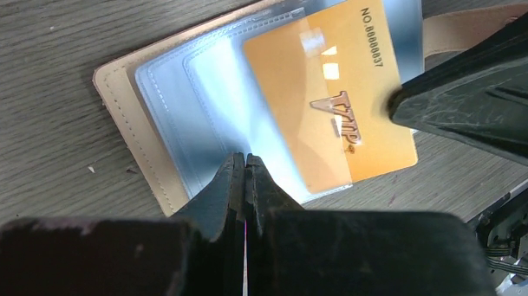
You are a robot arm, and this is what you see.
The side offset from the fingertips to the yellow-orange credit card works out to 3.2cm to the right.
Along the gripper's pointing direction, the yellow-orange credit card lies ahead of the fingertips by 2.1cm.
